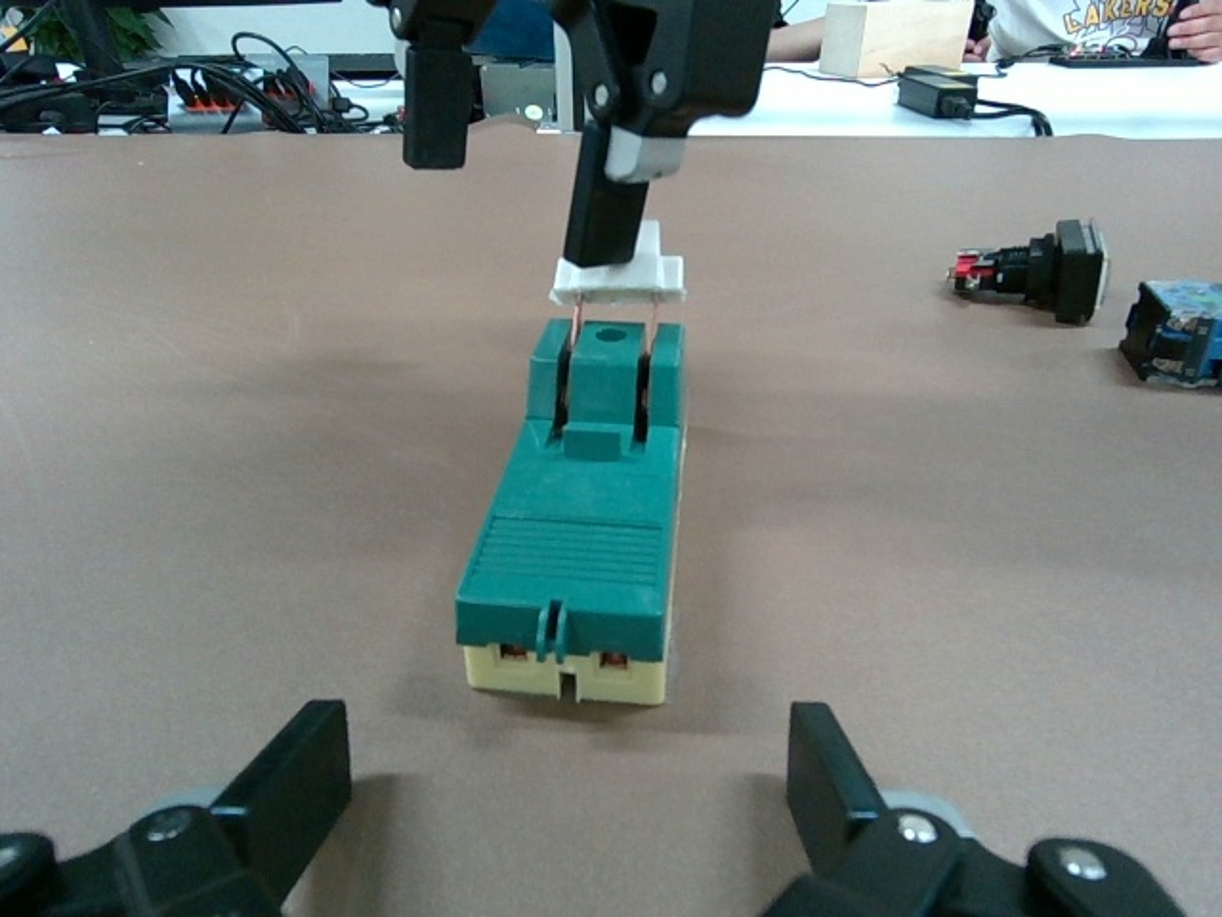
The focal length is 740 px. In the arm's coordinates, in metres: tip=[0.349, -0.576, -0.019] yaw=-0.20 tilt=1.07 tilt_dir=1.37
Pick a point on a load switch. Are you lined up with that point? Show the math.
Load switch: at (569, 545)
Where the gripper would land if lowered vertically: (570, 746)
Offset right in the picture ≈ 0.000 m
Offset up in the picture ≈ 0.024 m
Picture right, in the arm's axes = (cos(yaw), sin(yaw)) = (cos(-0.20), sin(-0.20)) = (0.980, -0.199)
Picture up, in the arm's axes = (-sin(yaw), cos(yaw)) = (0.199, 0.980)
Move = offset right · picture right + offset up · picture up = 0.000 · (0.980, -0.199) + 0.024 · (0.199, 0.980) = (0.005, 0.024) m
Goal = tip + move = (0.349, -0.576) + (0.005, 0.024) = (0.354, -0.552) m
Distance to move = √(0.005² + 0.024²) = 0.025 m
Lined up (within 0.02 m)? 0.025 ≥ 0.02, so no
